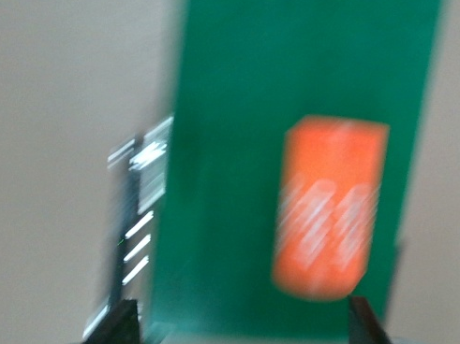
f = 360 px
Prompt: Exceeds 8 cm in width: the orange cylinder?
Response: no

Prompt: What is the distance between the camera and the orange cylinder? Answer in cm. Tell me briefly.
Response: Depth: 19.7 cm.

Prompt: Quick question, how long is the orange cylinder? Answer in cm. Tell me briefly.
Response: Approximately 11.2 cm.

